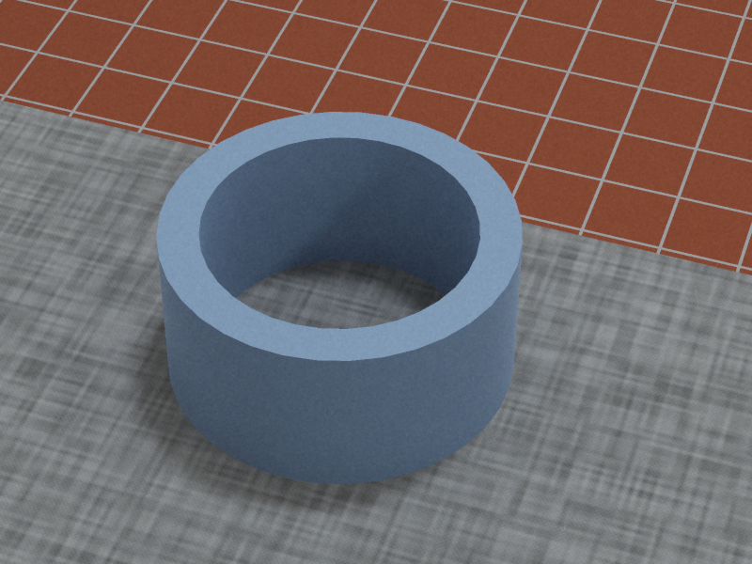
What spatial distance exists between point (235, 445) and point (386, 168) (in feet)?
0.303

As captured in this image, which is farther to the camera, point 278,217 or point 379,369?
point 278,217

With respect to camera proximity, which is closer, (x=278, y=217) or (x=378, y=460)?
(x=378, y=460)

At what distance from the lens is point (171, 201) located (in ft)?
1.910

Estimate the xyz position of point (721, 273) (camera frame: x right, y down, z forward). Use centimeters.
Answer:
(10.3, -0.3, 63.2)

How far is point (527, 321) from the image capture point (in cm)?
61.7

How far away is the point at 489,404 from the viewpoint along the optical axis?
1.913 feet

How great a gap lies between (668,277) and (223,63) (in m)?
1.077

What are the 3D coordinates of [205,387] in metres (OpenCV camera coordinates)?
(-0.046, 0.028, 0.568)

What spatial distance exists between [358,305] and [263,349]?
3.29 inches

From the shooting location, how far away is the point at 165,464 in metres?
0.577

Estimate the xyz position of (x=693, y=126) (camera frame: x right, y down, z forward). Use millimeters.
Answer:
(242, -118, 1621)

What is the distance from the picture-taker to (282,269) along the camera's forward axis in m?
0.631

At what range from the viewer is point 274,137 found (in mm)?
602

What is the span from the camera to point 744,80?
1.661m

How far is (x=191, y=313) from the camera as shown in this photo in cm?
55.3

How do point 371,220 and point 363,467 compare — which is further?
point 371,220

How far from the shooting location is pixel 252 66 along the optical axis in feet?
5.482

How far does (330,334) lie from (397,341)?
0.057 feet

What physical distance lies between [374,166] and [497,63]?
108.0cm

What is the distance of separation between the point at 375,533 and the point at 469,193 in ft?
0.319
